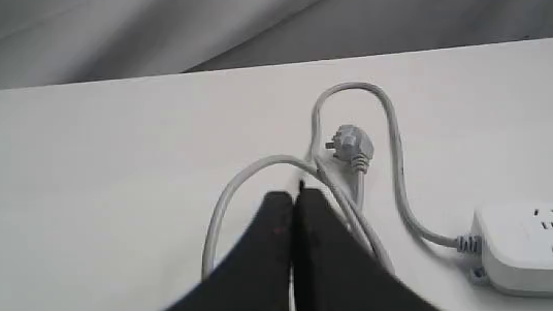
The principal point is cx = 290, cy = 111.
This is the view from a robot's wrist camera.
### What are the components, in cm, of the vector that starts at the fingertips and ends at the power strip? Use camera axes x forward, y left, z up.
21.5, -16.4, -5.9

